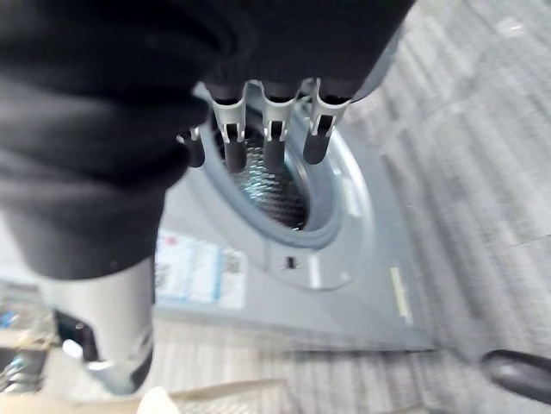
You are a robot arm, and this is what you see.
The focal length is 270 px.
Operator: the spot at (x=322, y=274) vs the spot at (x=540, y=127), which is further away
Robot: The spot at (x=540, y=127).
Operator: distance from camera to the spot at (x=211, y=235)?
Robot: 332 millimeters.
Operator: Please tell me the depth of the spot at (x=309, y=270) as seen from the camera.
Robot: 424 millimeters.
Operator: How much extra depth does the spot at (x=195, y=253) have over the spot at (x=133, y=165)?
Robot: 233 millimeters.
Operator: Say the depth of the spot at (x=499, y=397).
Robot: 529 millimeters.
